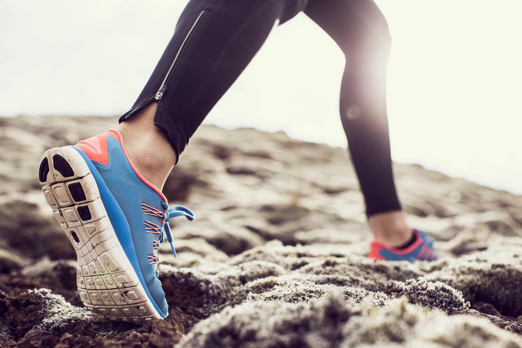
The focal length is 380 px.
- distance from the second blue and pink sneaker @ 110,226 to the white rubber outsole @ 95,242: 0.024 m
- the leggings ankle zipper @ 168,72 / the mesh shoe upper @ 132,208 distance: 0.171 m
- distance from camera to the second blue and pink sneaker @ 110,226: 0.433 m
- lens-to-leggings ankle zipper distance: 0.458 m
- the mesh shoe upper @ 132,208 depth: 0.455 m
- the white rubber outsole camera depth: 0.427 m
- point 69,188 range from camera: 0.423 m
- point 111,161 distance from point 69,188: 0.055 m
